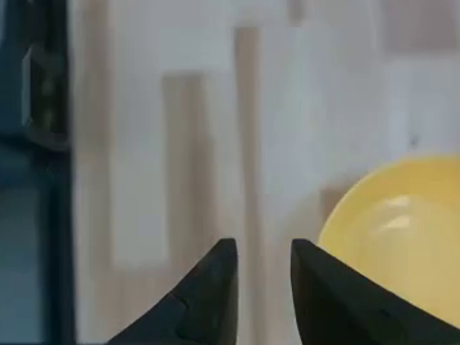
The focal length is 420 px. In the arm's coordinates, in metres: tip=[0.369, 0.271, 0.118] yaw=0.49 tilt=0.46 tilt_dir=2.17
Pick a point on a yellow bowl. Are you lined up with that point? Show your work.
Yellow bowl: pixel (443, 225)
Going straight down, the gripper lands at: (254, 236)
Gap right in the image ≈ 0.105 m
Gap up in the image ≈ 0.005 m
Image right, in the arm's axes = (cos(yaw), sin(yaw)) = (cos(0.49), sin(0.49)) = (0.882, 0.471)
Image up, in the arm's axes = (-sin(yaw), cos(yaw)) = (-0.471, 0.882)
Move = gap right × image right + gap up × image up = 0.105 × (0.882, 0.471) + 0.005 × (-0.471, 0.882) = (0.090, 0.054) m
Target = tip + move = (0.369, 0.271) + (0.090, 0.054) = (0.459, 0.325) m
Length of the move = √(0.090² + 0.054²) = 0.105 m
Lined up (within 0.02 m)? 0.105 ≥ 0.02, so no
